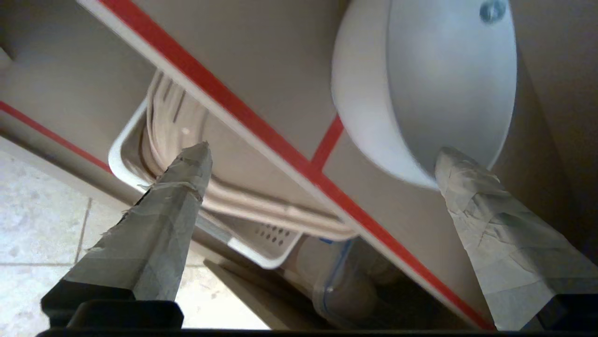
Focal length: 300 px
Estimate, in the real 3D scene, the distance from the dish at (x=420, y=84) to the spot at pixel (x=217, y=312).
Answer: 25.5 inches
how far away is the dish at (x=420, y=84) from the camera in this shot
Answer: 7.1 inches
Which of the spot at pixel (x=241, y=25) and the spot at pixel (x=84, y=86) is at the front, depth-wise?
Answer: the spot at pixel (x=241, y=25)
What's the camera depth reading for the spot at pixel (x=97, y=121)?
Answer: 17.4 inches
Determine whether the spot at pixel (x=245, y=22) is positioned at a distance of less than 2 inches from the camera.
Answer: no
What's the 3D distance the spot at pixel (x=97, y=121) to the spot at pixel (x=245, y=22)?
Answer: 16.3 inches
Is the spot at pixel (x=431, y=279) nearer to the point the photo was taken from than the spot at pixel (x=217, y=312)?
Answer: yes
